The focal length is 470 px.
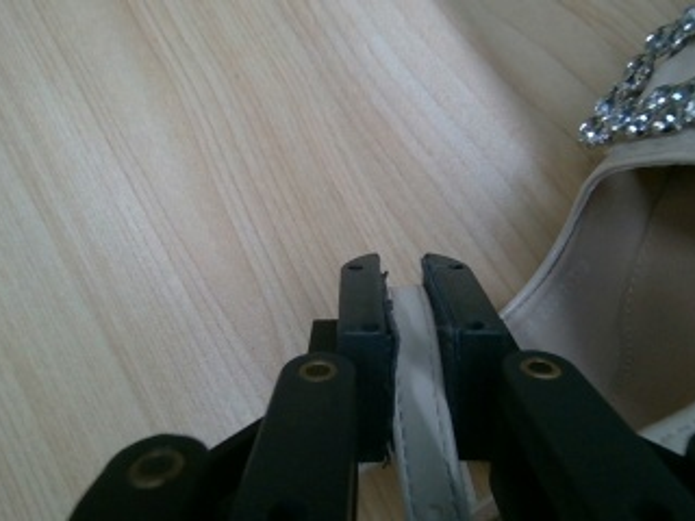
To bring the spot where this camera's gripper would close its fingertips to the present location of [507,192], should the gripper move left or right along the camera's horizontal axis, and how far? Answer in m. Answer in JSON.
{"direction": "right", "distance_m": 0.035}

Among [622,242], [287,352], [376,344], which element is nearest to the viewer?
[376,344]

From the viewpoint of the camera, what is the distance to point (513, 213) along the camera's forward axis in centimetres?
13.9

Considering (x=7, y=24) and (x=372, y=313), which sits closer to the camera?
(x=372, y=313)

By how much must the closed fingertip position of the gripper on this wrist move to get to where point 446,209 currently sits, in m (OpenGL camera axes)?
(0.017, 0.022, -0.027)

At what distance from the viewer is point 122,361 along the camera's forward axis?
0.449ft

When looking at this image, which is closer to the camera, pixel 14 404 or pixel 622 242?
pixel 622 242

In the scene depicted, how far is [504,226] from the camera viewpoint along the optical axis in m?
0.138

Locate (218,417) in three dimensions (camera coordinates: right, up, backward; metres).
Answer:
(-0.036, -0.044, -0.134)

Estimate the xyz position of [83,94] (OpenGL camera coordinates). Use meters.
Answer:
(-0.081, 0.051, -0.146)

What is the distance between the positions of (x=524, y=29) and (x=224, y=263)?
4.62 inches

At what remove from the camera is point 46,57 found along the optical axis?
14.8 cm

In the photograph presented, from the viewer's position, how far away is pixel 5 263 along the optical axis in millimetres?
141

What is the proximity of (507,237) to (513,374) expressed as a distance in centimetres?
7.7

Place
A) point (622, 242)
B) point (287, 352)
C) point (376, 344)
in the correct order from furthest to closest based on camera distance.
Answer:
point (287, 352) → point (622, 242) → point (376, 344)

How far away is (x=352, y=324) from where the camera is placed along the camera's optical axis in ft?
0.259

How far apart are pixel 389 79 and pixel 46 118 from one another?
0.345ft

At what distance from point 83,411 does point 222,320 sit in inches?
1.83

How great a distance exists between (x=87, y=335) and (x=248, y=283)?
48 millimetres

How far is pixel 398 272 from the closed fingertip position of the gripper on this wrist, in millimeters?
26

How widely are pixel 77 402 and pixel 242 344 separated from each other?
0.049m

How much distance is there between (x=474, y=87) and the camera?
0.143 meters

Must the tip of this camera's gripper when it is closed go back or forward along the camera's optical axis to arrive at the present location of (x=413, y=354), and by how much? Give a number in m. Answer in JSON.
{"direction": "back", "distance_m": 0.029}

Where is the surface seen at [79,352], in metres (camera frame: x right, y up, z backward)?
(-0.077, -0.027, -0.137)

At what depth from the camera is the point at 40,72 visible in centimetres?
14.8

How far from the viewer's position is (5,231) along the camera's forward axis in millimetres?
142

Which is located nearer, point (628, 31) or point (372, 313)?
point (372, 313)
